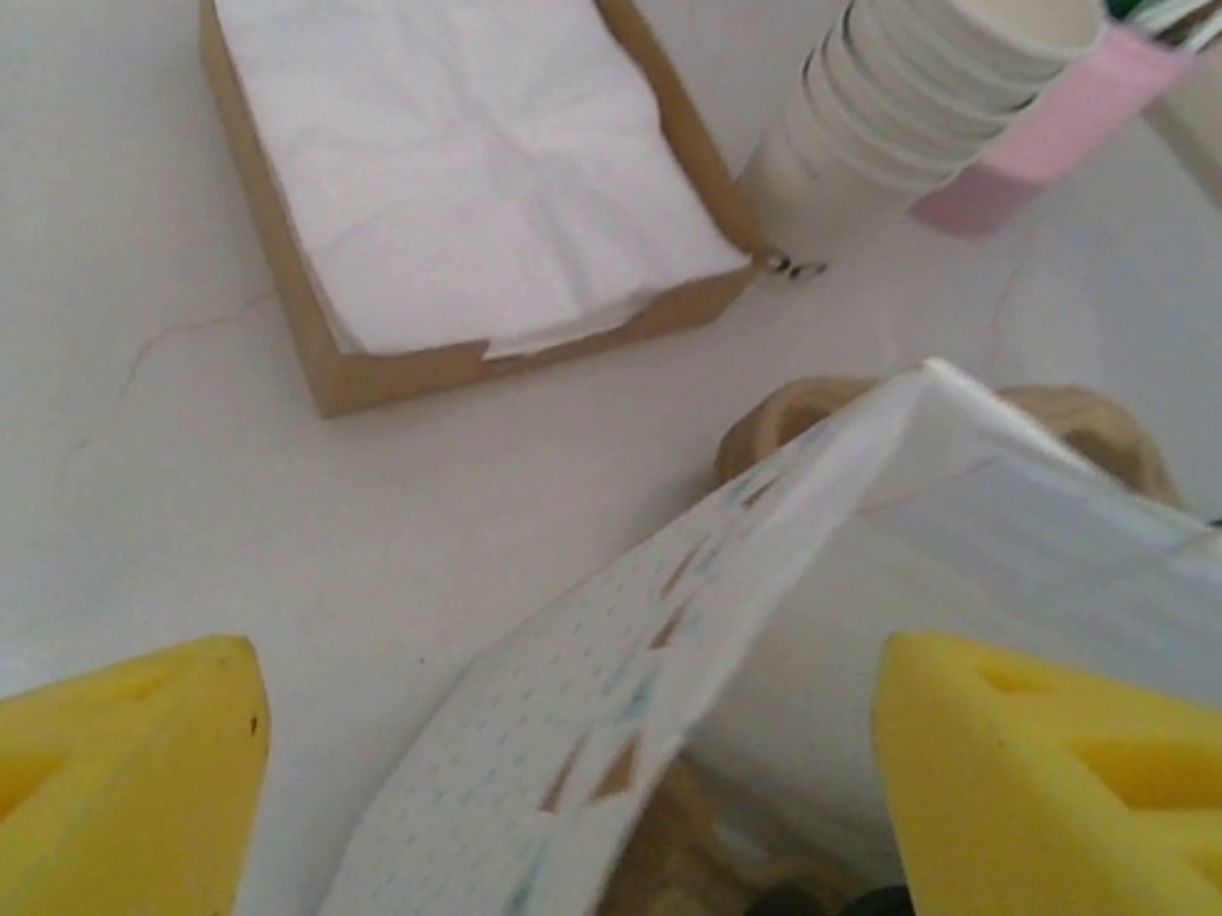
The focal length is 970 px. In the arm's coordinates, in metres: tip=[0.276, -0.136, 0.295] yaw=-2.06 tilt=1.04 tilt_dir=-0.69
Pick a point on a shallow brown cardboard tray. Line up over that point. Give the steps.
Shallow brown cardboard tray: pixel (346, 383)
Where the gripper would land: (307, 855)
Offset right in the image ≈ -0.008 m (measured in the arm's xy plane; from this camera angle, the point appears right of the landing spot)
Offset up in the image ≈ 0.160 m
Image right, in the arm's axes = (cos(yaw), sin(yaw)) = (cos(-2.06), sin(-2.06)) = (-0.470, -0.883)
Image up, in the arm's axes = (-sin(yaw), cos(yaw)) = (0.883, -0.470)
Move = offset right * image right + offset up * image up = -0.008 * (-0.470, -0.883) + 0.160 * (0.883, -0.470) = (0.145, -0.068) m
Target = tip + move = (0.276, -0.136) + (0.145, -0.068) = (0.421, -0.204) m
Length of the move = sqrt(0.145^2 + (-0.068)^2) = 0.160 m
Lined up to begin with (within 0.02 m)? 0.160 >= 0.02, so no
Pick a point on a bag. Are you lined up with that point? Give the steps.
Bag: pixel (924, 509)
Where the gripper would land: (307, 855)
Offset right in the image ≈ 0.088 m
Offset up in the image ≈ 0.047 m
Image right, in the arm's axes = (cos(yaw), sin(yaw)) = (cos(-2.06), sin(-2.06)) = (-0.470, -0.883)
Image up, in the arm's axes = (-sin(yaw), cos(yaw)) = (0.883, -0.470)
Move = offset right * image right + offset up * image up = 0.088 * (-0.470, -0.883) + 0.047 * (0.883, -0.470) = (0.000, -0.100) m
Target = tip + move = (0.276, -0.136) + (0.000, -0.100) = (0.276, -0.236) m
Length of the move = sqrt(0.000^2 + (-0.100)^2) = 0.100 m
Lined up (within 0.02 m)? 0.100 >= 0.02, so no
